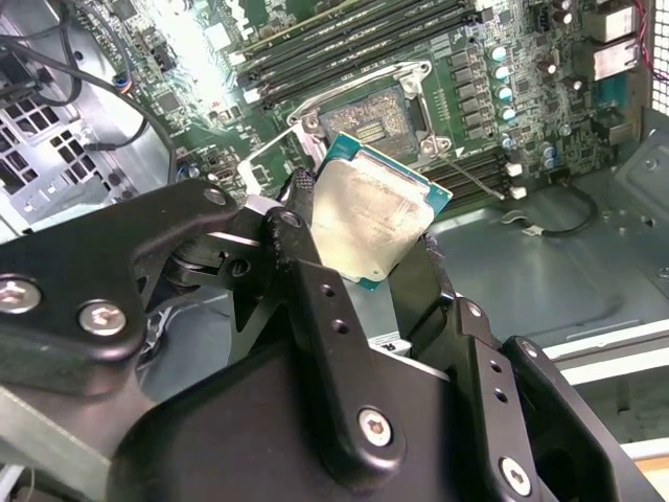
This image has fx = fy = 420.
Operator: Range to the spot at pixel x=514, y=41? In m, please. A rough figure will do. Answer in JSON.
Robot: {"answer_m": 0.26}
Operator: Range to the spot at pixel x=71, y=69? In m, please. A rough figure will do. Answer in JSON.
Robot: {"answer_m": 0.26}
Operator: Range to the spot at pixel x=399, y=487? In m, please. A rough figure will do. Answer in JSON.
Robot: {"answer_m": 0.06}
